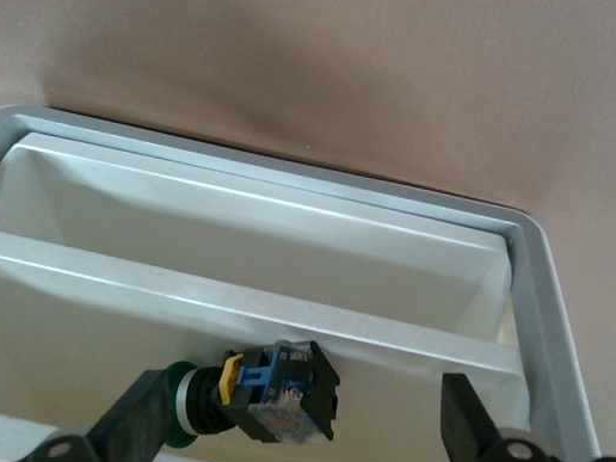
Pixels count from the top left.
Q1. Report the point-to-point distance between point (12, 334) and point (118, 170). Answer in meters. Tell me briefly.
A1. Roughly 0.096 m in a straight line.

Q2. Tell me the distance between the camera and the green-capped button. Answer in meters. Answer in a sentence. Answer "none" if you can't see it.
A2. It's 0.191 m away.

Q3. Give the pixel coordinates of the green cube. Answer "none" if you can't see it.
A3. none

